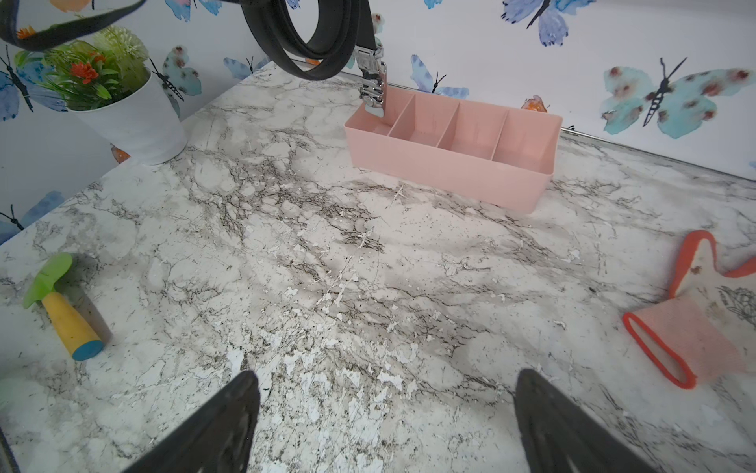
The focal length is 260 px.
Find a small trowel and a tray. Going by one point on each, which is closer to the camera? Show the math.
Small trowel: at (80, 339), depth: about 30.0 cm
Tray: at (466, 140), depth: about 43.3 cm
Depths: 30.0 < 43.3
Answer: small trowel
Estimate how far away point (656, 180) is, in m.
0.377
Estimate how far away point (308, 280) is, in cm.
34.1
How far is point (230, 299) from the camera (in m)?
0.336
